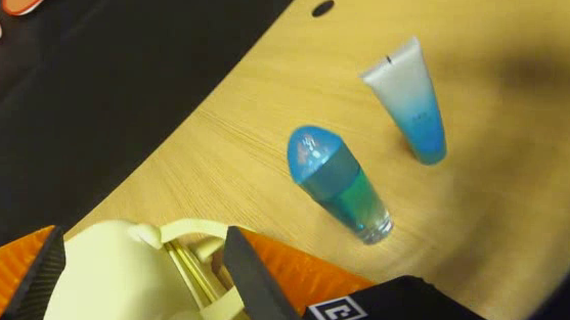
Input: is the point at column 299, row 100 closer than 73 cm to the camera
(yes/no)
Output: Yes.
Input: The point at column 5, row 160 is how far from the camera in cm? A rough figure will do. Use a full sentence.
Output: In camera coordinates, the point at column 5, row 160 has a depth of 46 cm.
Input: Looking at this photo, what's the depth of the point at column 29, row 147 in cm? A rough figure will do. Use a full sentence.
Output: Seen from the camera, the point at column 29, row 147 lies at a depth of 48 cm.
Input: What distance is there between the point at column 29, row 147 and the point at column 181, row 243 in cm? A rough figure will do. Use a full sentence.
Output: The real-world distance between the point at column 29, row 147 and the point at column 181, row 243 is approximately 42 cm.
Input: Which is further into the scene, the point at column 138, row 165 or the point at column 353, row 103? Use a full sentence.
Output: Of the point at column 138, row 165 and the point at column 353, row 103, the more remote from the camera is the point at column 138, row 165.
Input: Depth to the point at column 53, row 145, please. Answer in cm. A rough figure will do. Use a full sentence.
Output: Relative to the camera, the point at column 53, row 145 sits at a depth of 51 cm.
